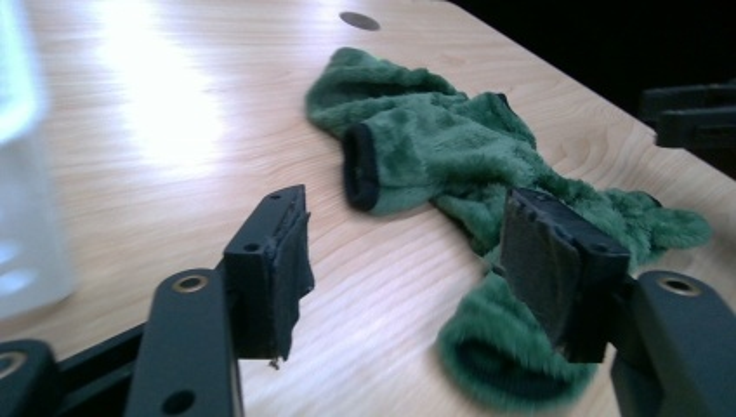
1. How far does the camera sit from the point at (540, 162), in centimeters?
Its depth is about 25.3 centimeters.
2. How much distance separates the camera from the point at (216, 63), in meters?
The camera is 0.289 meters from the point at (216, 63).
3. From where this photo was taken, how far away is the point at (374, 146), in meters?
Around 0.221 meters.
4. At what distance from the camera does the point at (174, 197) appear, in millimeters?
Its depth is about 188 millimeters.
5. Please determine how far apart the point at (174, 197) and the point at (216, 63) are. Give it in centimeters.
Close to 14.8 centimeters.
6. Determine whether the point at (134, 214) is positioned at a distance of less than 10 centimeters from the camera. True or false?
false
